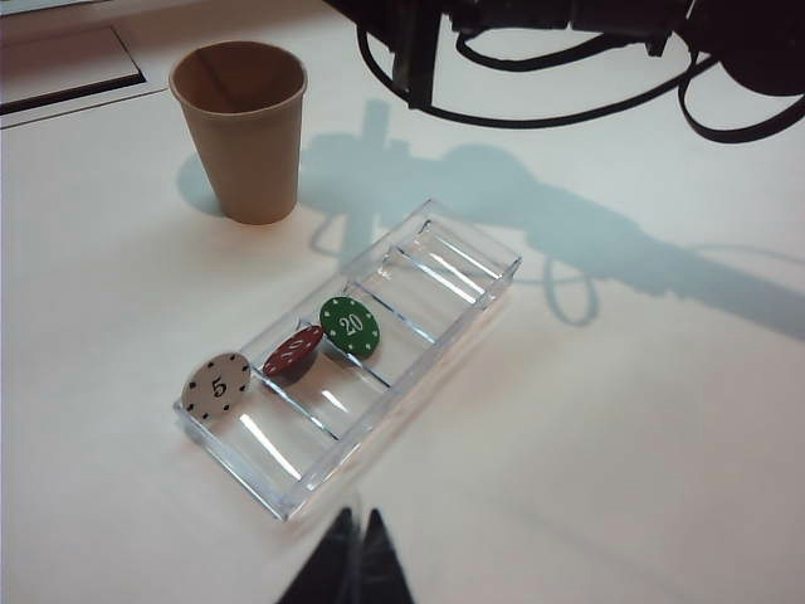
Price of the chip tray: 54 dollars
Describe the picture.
A clear tray with white, red and green poker chips sits on a white table near a brown cup, with black equipment casting a shadow.
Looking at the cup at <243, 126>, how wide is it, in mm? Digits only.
68
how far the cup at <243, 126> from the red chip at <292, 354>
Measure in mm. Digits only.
127
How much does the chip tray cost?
The chip tray costs 54 dollars.
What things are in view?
A brown cup, a clear divided tray, three poker chips, black robotic equipment with cables, and dark gripper tips on a white surface.
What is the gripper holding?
Nothing
